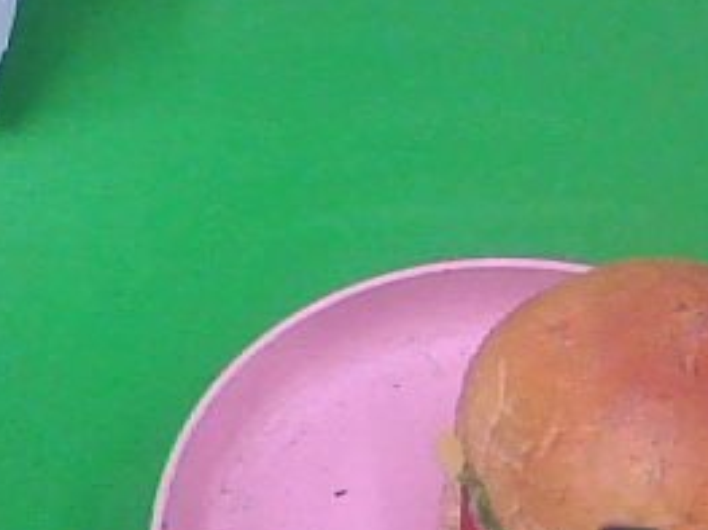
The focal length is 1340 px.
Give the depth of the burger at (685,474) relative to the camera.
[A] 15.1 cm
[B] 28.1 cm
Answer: B
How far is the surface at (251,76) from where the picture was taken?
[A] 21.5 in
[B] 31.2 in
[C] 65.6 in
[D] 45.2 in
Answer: A
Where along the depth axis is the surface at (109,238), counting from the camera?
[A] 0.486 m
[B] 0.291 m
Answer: A
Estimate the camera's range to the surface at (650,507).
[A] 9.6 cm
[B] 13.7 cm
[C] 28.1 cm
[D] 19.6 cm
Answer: C
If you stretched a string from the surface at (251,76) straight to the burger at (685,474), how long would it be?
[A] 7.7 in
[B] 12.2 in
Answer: B
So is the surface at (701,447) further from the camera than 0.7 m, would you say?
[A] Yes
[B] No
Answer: B
